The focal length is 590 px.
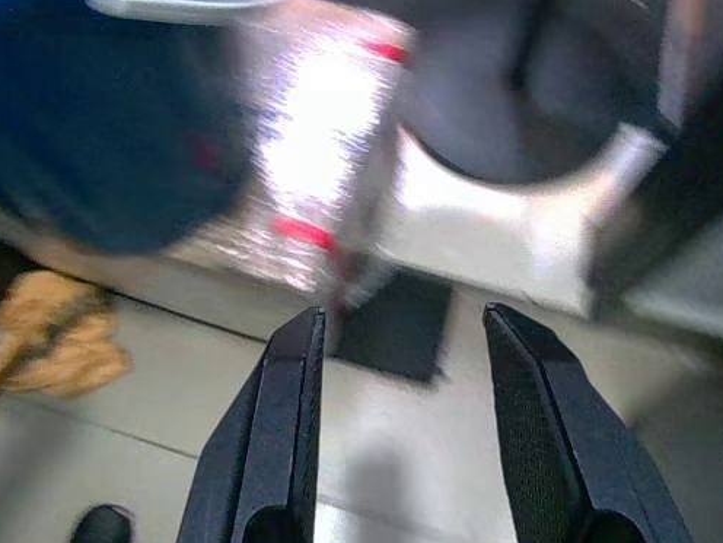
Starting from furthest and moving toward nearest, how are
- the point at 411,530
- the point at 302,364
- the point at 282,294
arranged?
the point at 411,530 > the point at 282,294 > the point at 302,364

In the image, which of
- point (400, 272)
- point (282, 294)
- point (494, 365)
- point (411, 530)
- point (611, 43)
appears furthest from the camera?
point (611, 43)

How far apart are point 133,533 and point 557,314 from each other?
57.1cm

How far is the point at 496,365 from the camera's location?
10.9cm

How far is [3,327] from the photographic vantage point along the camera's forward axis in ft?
2.328

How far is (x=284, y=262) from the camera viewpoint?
50.9cm

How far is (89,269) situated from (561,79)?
693mm

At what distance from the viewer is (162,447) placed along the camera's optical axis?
695 millimetres

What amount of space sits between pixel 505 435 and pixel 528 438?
1.5 centimetres

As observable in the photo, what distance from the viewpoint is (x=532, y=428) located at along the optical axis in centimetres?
8.6

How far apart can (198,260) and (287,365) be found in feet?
1.464

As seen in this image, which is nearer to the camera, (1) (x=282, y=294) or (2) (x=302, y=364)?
(2) (x=302, y=364)

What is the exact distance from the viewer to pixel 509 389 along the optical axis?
100mm

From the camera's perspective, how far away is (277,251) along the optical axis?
511 mm

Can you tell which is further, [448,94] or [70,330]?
[448,94]

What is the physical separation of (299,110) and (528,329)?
19.33 inches

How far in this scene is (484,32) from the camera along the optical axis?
87.4 centimetres

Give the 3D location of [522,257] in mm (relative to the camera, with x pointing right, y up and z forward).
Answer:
(207, 18, 758)

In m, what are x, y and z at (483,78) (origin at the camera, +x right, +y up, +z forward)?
(0.177, 0.282, 0.847)

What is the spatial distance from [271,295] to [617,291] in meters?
0.399

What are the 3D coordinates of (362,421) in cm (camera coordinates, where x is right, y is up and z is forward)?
(0.0, -17.6, 69.7)

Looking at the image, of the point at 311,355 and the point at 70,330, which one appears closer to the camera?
the point at 311,355

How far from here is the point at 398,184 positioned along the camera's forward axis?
30.12 inches
